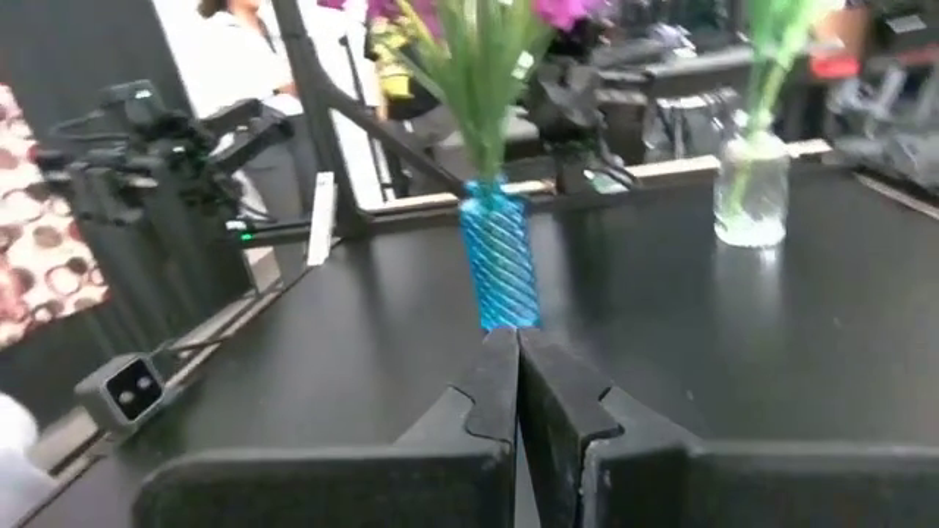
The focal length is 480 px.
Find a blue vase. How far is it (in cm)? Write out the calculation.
Location: (493, 222)
Edges: (470, 259), (530, 250)
Span in pixels = sqrt((530 - 470)^2 + (259 - 250)^2) = 61 px
Actual span: about 5.1 cm
Distance from the camera = focal length * actual span / span in pixels = 480 * 5.1 / 61 = 40.1 cm
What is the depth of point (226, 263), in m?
2.63
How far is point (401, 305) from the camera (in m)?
0.51
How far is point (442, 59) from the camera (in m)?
0.33
